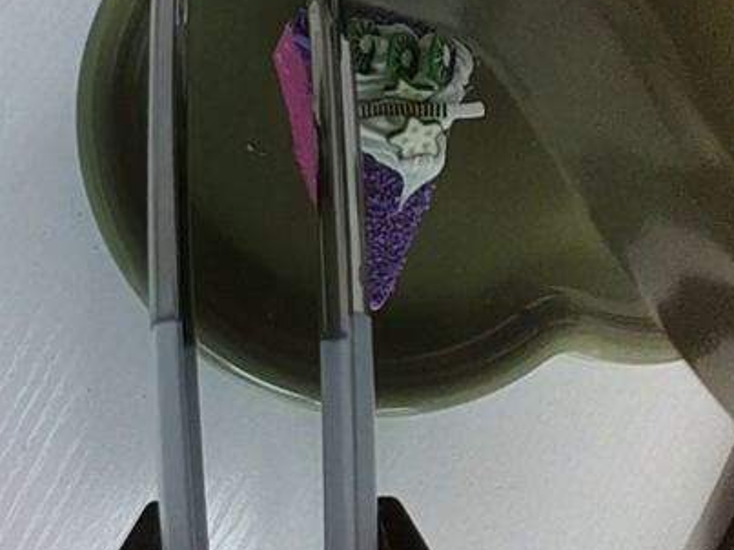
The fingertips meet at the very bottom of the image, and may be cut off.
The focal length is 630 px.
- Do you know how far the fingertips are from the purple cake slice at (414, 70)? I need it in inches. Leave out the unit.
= 3.9
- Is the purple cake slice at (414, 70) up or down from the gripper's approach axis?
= up
